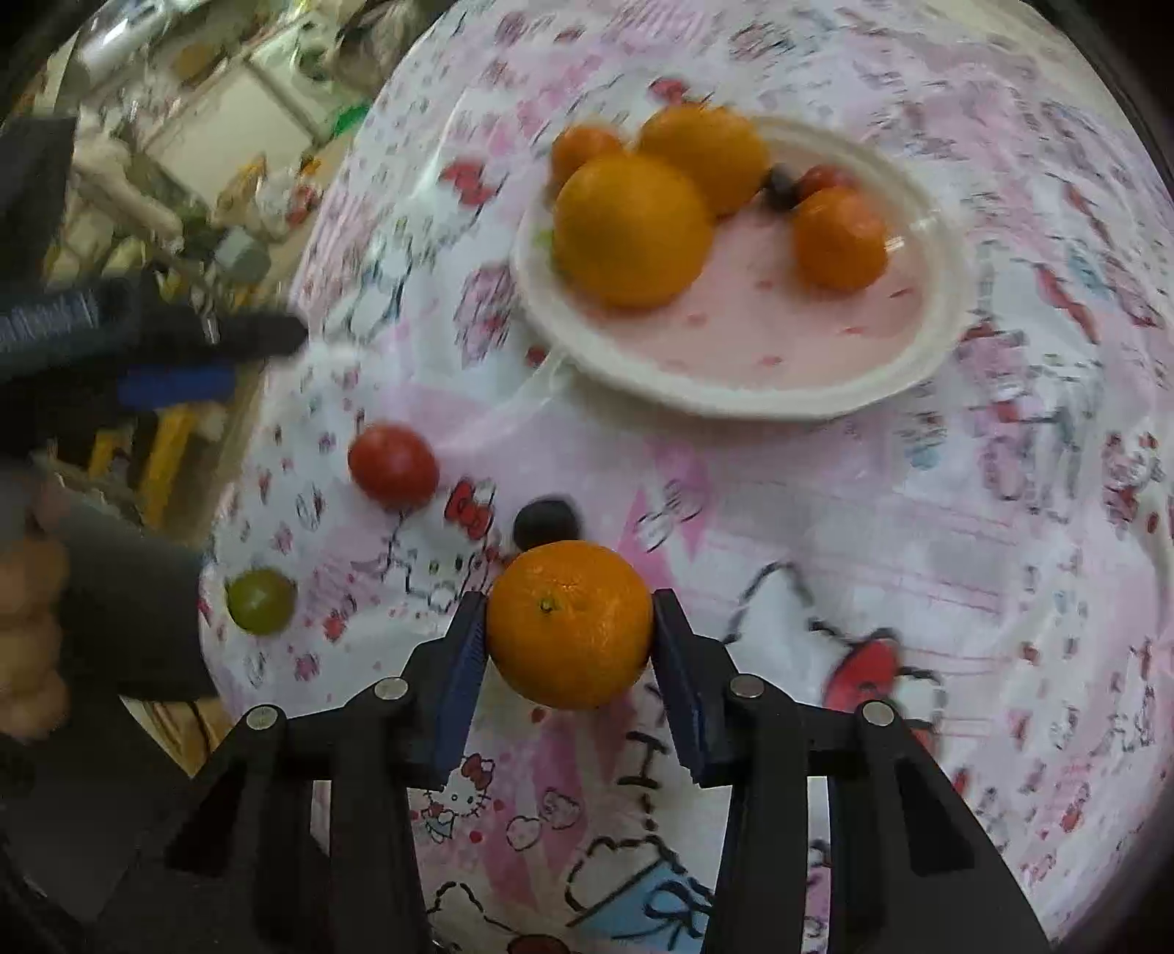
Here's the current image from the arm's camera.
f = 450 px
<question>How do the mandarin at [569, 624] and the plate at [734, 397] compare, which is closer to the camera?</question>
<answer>mandarin</answer>
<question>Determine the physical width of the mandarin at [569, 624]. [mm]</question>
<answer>41</answer>
